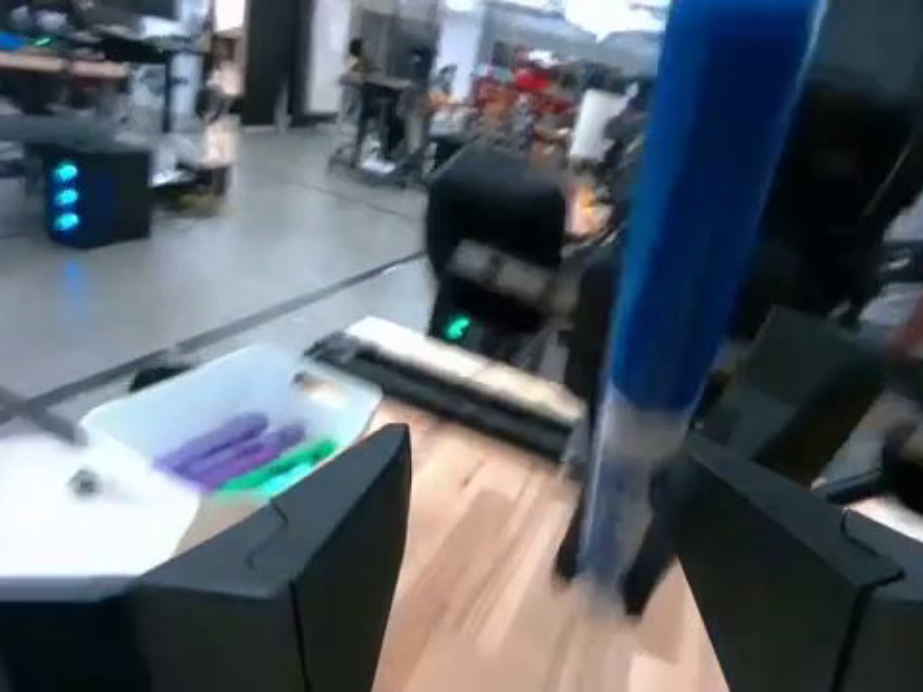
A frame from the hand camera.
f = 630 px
How far left or right should I steer the arm to line up with the blue marker located at (x=739, y=41) in mm? Roughly is fine.
right by 14 millimetres

Say the depth of the blue marker located at (x=739, y=41).
(A) 59 millimetres
(B) 39 millimetres
A

Along the gripper frame's vertical axis, how far is the blue marker located at (x=739, y=41) from where the gripper points?
(A) up by 63 millimetres
(B) down by 63 millimetres
A

